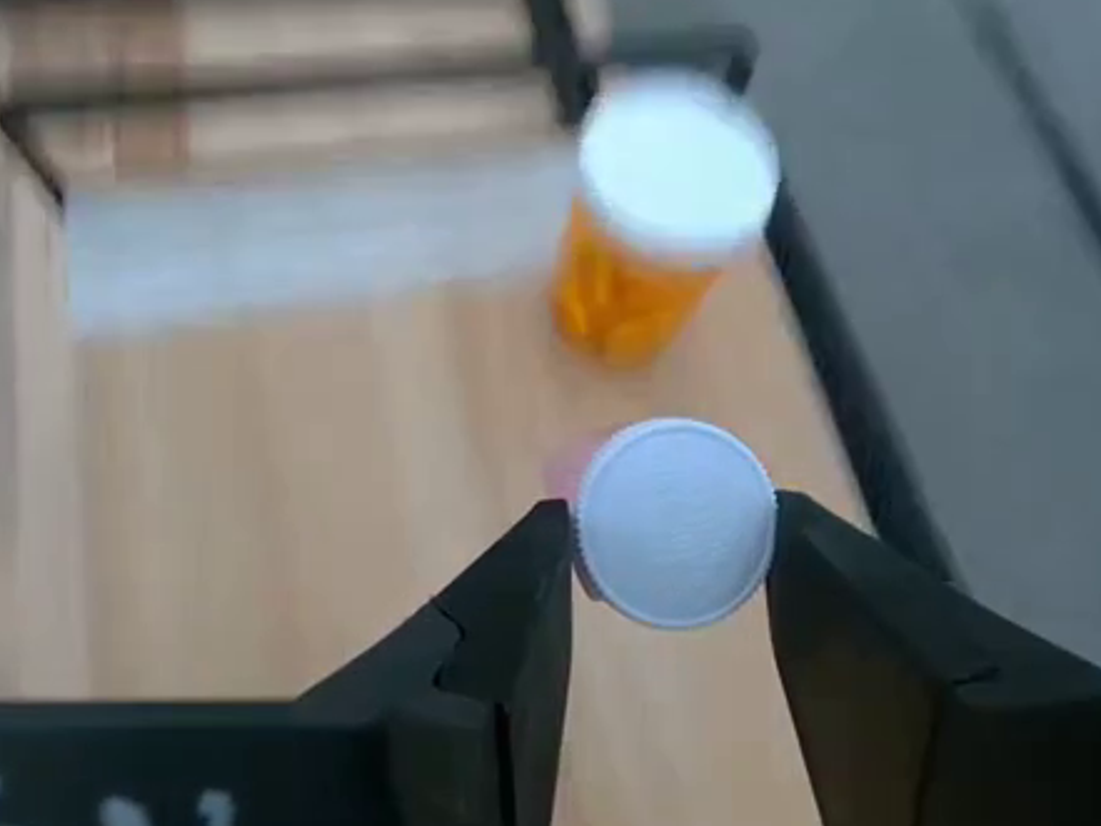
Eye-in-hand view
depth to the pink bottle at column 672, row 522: 9.9 cm.
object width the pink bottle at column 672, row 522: 2.5 cm.
